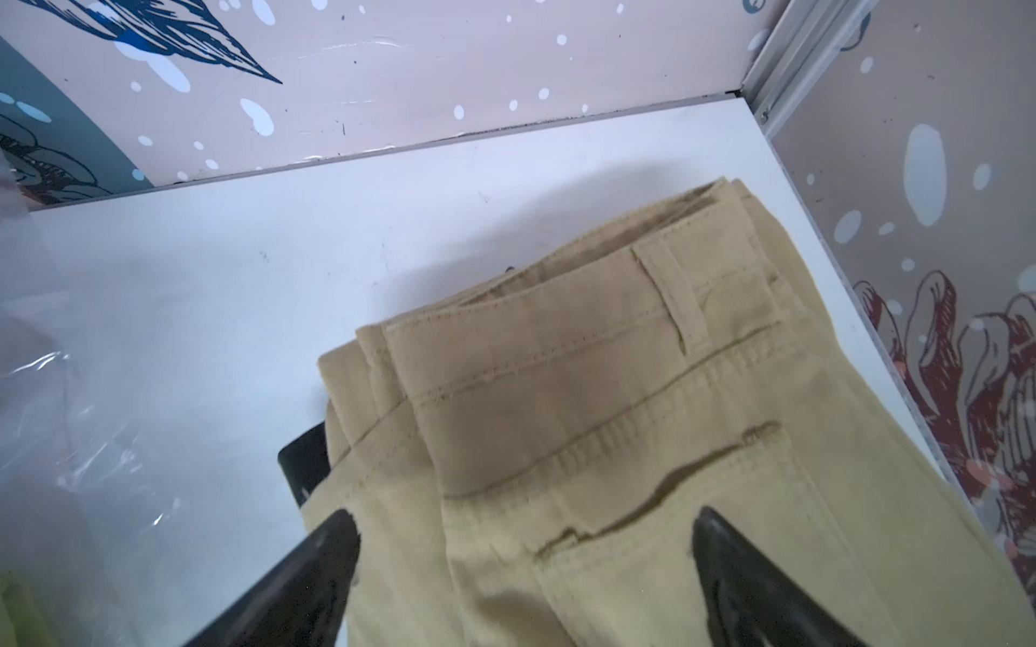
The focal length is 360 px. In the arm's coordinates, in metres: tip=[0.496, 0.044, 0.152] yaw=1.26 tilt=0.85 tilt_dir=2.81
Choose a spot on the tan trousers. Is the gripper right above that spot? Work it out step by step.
Tan trousers: at (589, 392)
Where the gripper would land: (518, 510)
Gap right in the image ≈ 0.029 m
Gap up in the image ≈ 0.043 m
Image right, in the arm's axes = (cos(yaw), sin(yaw)) = (cos(1.26), sin(1.26)) = (0.306, 0.952)
Image up, in the arm's axes = (-sin(yaw), cos(yaw)) = (-0.952, 0.306)
Move = gap right × image right + gap up × image up = 0.029 × (0.306, 0.952) + 0.043 × (-0.952, 0.306) = (-0.032, 0.041) m
Target = tip + move = (0.496, 0.044) + (-0.032, 0.041) = (0.464, 0.085) m
Length of the move = √((-0.032)² + 0.041²) = 0.052 m
Lined up (within 0.02 m)? 0.052 ≥ 0.02, so no
